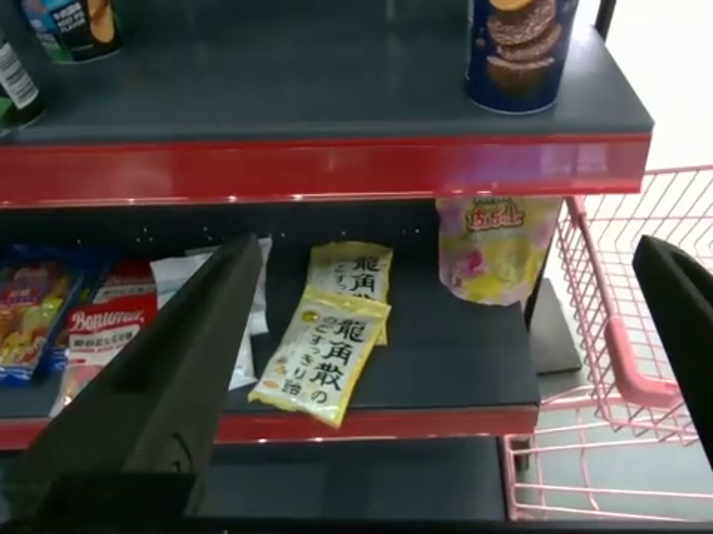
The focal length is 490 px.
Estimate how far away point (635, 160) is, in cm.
32.5
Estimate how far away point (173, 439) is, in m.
0.078
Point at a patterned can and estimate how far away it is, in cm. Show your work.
Position in the image: (520, 28)
Edge pixels: (469, 53), (565, 57)
Apparent size = sqrt((565 - 469)**2 + (57 - 53)**2) = 96 px
True size ~ 6.0 cm
Distance = focal length * true size / apparent size = 490 * 6.0 / 96 = 30.6 cm
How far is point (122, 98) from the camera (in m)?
0.348
